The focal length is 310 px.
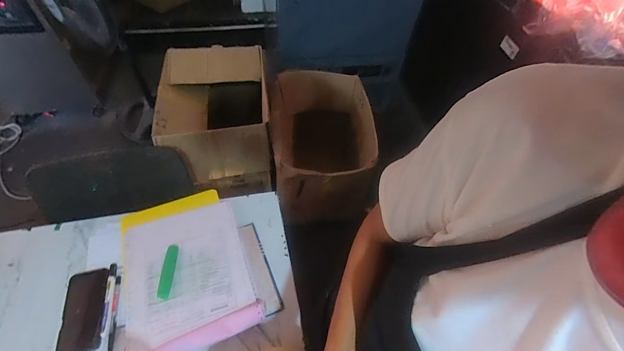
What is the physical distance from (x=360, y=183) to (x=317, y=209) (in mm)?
241

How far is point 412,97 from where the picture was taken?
174.0cm

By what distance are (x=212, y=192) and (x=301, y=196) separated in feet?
1.810

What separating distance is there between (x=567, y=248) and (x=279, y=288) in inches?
23.17

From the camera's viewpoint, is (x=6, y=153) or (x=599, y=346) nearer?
(x=599, y=346)

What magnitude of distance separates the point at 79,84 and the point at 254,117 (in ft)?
3.139

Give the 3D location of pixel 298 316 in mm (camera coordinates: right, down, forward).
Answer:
(-27, 287, 632)

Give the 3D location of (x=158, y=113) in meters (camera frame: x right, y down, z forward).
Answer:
(-0.557, -0.225, 1.128)

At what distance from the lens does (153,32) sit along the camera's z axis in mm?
2102

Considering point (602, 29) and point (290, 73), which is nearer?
point (602, 29)

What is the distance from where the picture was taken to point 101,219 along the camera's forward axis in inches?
28.93

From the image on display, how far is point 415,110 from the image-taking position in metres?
1.783

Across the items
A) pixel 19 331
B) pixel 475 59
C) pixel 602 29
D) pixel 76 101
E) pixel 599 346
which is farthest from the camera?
pixel 76 101

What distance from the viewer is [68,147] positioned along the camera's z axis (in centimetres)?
175.1

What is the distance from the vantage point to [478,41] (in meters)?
1.419

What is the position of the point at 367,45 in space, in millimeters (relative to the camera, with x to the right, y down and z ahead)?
(281, -658, 1580)

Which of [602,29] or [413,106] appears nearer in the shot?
[602,29]

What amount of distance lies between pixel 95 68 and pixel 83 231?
3.982 ft

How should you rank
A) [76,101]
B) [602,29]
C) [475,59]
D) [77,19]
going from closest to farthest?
[602,29], [77,19], [475,59], [76,101]

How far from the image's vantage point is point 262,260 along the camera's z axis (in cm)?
70.7

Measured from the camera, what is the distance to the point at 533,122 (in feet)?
0.565

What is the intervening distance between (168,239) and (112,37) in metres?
1.053

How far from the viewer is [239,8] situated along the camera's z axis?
2266mm
